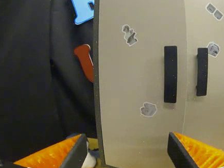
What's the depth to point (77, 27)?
111.5 centimetres.
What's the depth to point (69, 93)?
123.9 centimetres.
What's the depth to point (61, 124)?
129.8 centimetres.
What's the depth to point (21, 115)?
91.6 centimetres.
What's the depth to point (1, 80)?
76.9 centimetres.
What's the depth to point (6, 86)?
80.4 centimetres.
